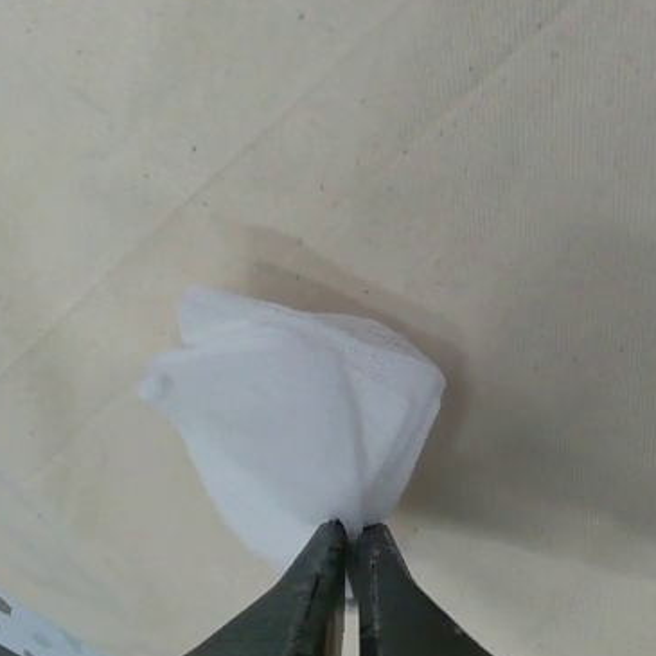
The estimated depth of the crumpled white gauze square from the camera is 0.139 m.
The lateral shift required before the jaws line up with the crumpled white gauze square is 0.010 m to the left.
